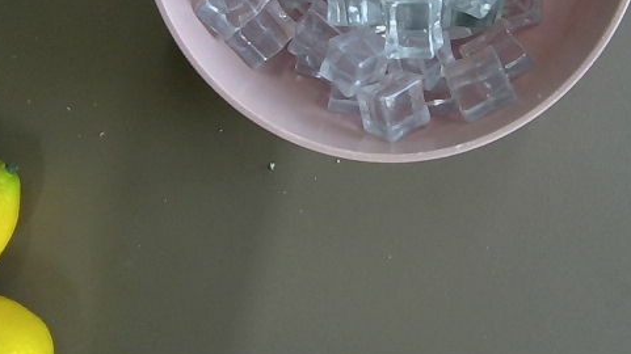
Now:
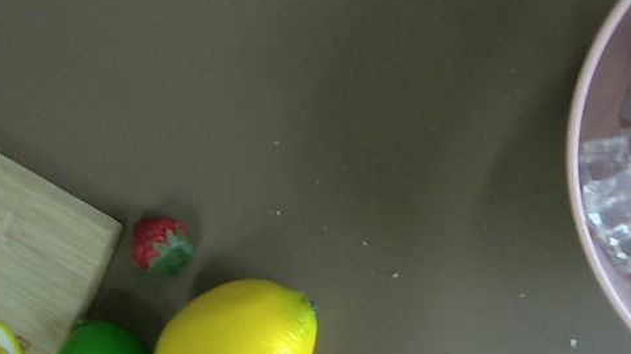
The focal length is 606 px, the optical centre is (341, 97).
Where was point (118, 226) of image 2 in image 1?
out of view
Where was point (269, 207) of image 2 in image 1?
out of view
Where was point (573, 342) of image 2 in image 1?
[272, 166]
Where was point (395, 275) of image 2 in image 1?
[102, 134]
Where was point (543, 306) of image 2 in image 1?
[241, 137]
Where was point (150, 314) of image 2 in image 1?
out of view
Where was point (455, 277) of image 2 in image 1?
[158, 125]
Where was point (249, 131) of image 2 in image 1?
out of view
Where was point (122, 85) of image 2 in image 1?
out of view
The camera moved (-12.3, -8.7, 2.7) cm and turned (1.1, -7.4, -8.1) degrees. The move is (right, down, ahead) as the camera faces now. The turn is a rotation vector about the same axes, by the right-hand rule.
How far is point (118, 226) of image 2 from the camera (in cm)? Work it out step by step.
Same point in image 1: out of view, so can't triangulate
Depth ≈ 35.6 cm
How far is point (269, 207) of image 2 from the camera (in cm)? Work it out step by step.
Same point in image 1: out of view, so can't triangulate
Depth ≈ 34.7 cm
